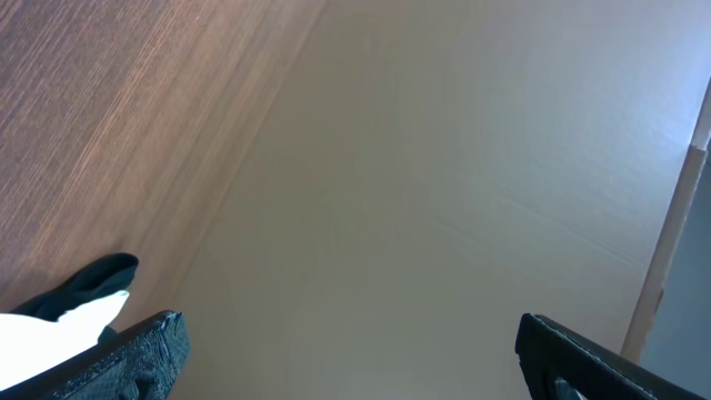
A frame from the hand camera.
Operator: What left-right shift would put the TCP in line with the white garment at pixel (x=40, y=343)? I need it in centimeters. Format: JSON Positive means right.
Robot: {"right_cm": -20.2}
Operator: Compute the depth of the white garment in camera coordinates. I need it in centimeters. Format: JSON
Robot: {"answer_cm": 23.1}
